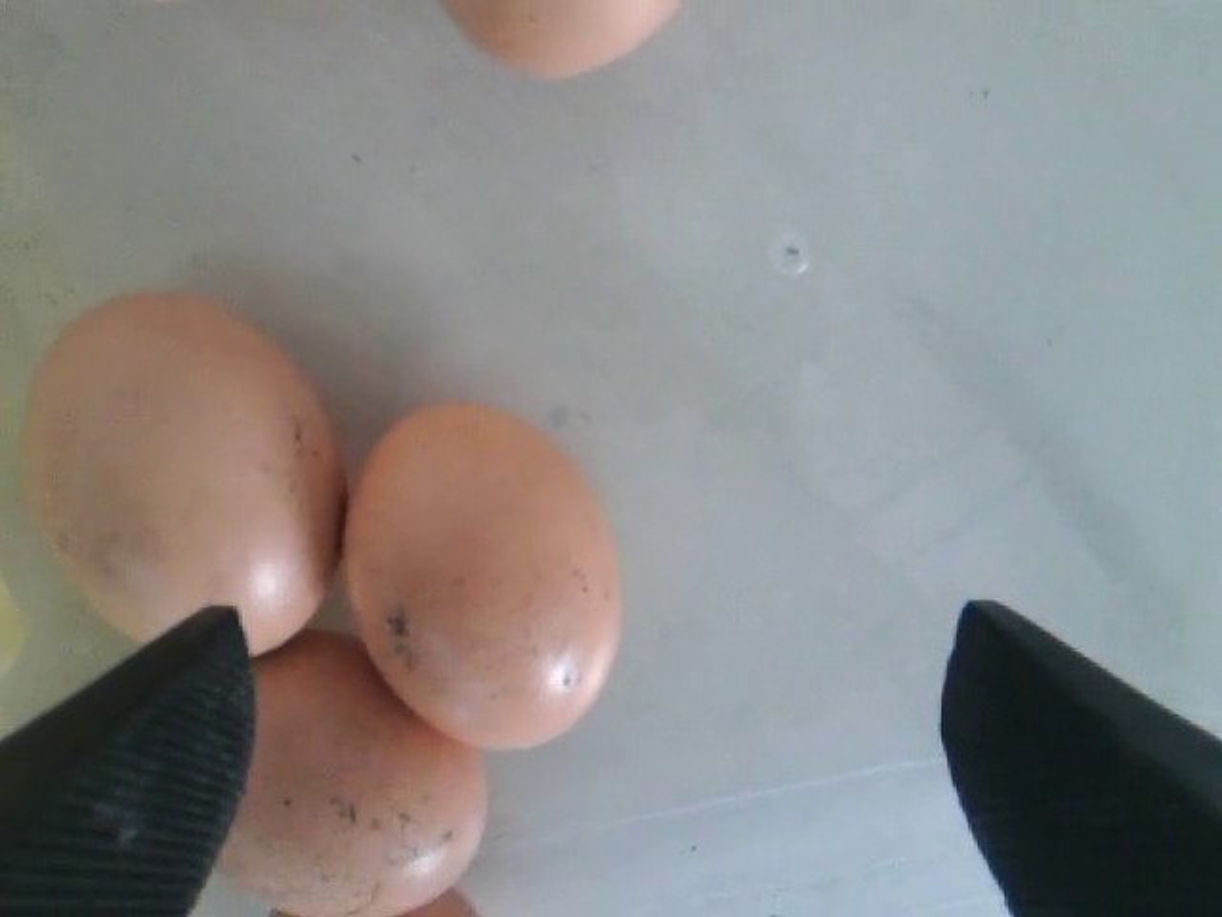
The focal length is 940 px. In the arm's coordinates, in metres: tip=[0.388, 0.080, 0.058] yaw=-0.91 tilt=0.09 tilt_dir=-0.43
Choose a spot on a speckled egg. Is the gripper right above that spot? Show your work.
Speckled egg: pixel (482, 575)
Spot straight below the gripper: (594, 612)
Offset right in the image ~ -0.016 m
Offset up in the image ~ 0.006 m
Image right, in the arm's axes = (cos(yaw), sin(yaw)) = (cos(-0.91), sin(-0.91)) = (0.614, -0.790)
Image up, in the arm's axes = (-sin(yaw), cos(yaw)) = (0.790, 0.614)
Move = offset right * image right + offset up * image up = -0.016 * (0.614, -0.790) + 0.006 * (0.790, 0.614) = (-0.005, 0.016) m
New position = tip + move = (0.388, 0.080) + (-0.005, 0.016) = (0.383, 0.096) m
Length of the move = sqrt((-0.005)**2 + 0.016**2) = 0.017 m
Lined up (within 0.02 m)? 0.017 < 0.02, so yes
